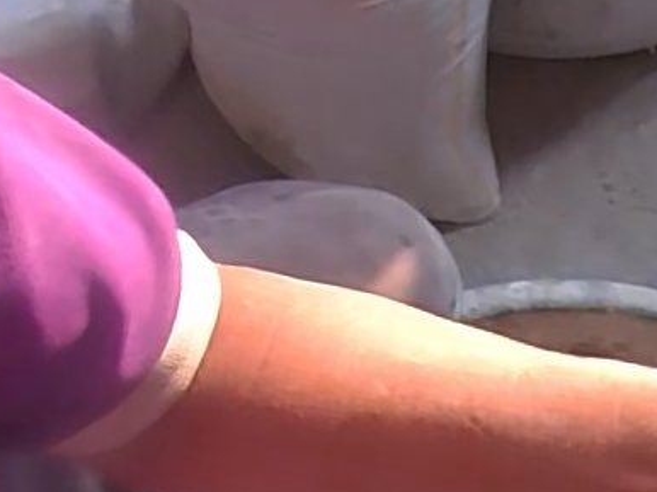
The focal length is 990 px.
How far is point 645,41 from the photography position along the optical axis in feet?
3.27

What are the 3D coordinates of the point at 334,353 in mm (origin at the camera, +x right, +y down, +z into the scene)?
(3, 38, 365)

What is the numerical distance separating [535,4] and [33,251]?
0.72 metres

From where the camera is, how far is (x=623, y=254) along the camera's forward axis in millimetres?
930

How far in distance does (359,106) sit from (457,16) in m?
0.11

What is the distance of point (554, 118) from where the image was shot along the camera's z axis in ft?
3.24

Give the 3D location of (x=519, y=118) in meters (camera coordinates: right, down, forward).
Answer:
(0.194, -0.129, 0.987)

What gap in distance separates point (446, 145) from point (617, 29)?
215mm

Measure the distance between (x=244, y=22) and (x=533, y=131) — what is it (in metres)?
0.36

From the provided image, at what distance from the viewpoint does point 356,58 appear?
0.77 m

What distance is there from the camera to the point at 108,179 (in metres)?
0.36

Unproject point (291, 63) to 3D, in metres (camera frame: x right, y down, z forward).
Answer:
(-0.028, -0.144, 0.779)

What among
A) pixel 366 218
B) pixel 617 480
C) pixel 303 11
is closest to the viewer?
pixel 617 480

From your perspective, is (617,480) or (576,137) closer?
(617,480)

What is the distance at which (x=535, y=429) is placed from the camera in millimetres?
342

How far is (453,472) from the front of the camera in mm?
356

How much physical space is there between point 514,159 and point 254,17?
0.35m

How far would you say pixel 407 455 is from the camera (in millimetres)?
358

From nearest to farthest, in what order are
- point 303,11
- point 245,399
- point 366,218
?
point 245,399 < point 366,218 < point 303,11

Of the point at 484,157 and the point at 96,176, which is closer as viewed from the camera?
the point at 96,176

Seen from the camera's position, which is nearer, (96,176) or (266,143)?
(96,176)

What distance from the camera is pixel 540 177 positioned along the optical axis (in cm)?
97.0

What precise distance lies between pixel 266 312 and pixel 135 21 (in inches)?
27.62
